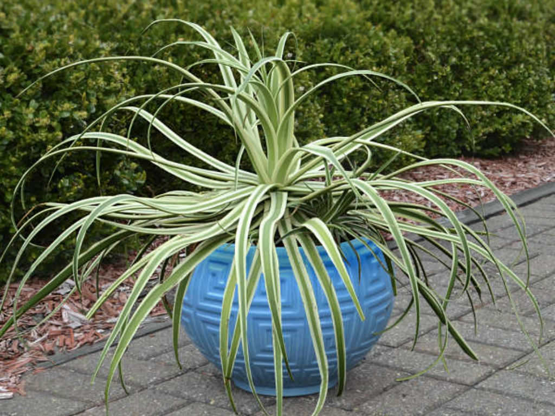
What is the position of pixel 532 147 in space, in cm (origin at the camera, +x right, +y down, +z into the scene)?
(213, -50, 709)

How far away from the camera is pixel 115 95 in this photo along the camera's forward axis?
4.00 meters

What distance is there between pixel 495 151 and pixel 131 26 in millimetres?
3368

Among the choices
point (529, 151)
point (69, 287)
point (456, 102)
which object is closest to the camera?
point (456, 102)

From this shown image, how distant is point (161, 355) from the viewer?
3.27 metres

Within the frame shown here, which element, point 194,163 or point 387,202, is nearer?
point 387,202

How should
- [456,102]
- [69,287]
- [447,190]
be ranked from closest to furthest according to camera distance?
[456,102]
[69,287]
[447,190]

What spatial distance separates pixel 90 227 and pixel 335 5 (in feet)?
8.54

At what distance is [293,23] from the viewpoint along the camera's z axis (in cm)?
532

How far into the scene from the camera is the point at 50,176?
3826mm

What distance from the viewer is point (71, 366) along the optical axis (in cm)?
319

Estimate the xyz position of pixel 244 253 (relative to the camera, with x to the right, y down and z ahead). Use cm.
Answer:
(-9, 13, 245)

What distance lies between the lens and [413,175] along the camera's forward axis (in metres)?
5.89

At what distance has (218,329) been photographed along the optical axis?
108 inches

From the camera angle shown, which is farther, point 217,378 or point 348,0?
point 348,0

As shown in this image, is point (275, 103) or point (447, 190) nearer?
point (275, 103)

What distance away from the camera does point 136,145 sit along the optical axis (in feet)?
10.2

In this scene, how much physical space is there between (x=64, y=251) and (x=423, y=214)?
182 cm

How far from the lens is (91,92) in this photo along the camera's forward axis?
3.86m

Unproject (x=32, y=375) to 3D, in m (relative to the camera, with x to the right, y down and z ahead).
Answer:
(-0.90, 0.61, 3.12)

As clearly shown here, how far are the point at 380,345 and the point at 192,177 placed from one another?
3.27 ft

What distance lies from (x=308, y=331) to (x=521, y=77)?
4.51m

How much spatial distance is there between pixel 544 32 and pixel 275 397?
527 centimetres
